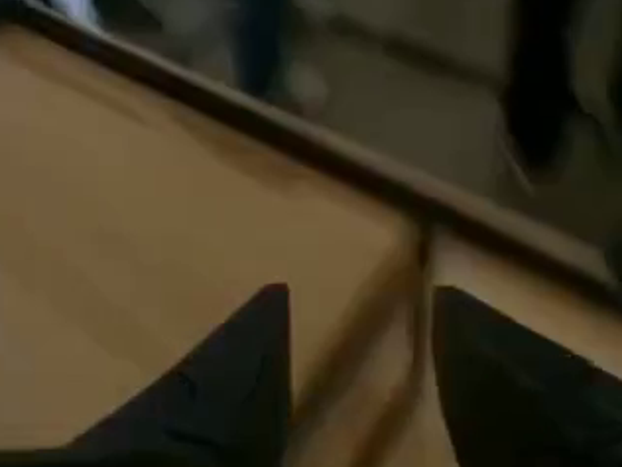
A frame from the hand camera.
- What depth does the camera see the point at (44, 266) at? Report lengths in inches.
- It's 15.3 in away.
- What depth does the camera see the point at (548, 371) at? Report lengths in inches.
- It's 2.9 in away.
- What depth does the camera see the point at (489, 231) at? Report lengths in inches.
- It's 19.0 in away.
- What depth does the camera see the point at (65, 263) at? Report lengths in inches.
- It's 15.4 in away.
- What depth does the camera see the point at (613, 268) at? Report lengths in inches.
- It's 18.0 in away.
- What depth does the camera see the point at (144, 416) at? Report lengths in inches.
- It's 2.5 in away.
